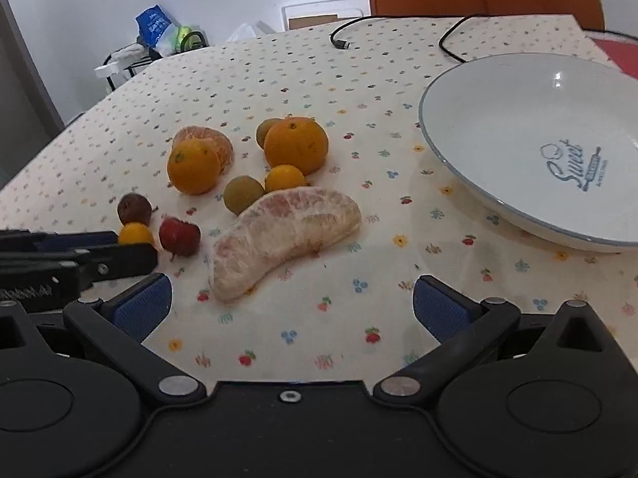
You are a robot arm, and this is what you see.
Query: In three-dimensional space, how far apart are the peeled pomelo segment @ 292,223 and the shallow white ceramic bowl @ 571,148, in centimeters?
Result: roughly 19.7 cm
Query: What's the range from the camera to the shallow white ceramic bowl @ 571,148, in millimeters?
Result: roughly 206 mm
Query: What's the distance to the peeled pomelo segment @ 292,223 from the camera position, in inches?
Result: roughly 7.9 in
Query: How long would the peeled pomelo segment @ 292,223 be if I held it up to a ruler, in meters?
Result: roughly 0.083 m
